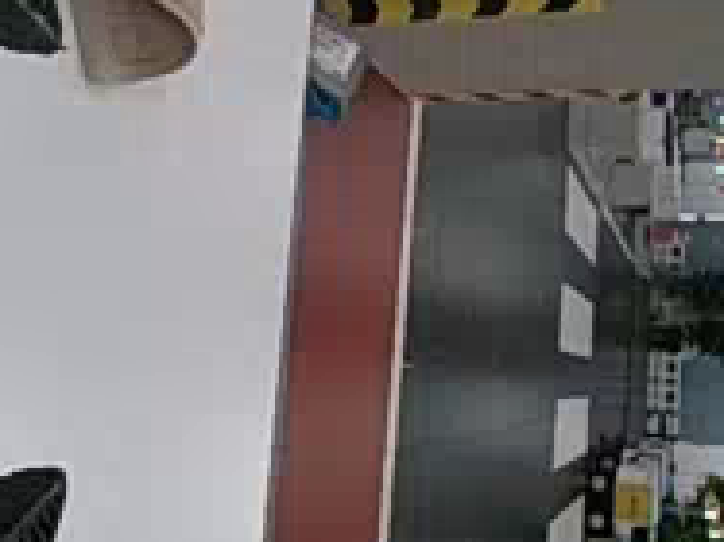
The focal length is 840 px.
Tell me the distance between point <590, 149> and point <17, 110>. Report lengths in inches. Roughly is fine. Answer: I'd say 280in.
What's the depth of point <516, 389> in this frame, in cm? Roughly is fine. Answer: Point <516, 389> sits about 524cm away.
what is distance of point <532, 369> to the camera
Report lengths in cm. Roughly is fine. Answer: The depth is 567cm.
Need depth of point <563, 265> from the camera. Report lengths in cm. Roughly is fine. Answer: The camera is 666cm from point <563, 265>.
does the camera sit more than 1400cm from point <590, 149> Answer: No.
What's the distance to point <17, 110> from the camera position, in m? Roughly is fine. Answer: It's roughly 0.37m from the lens.
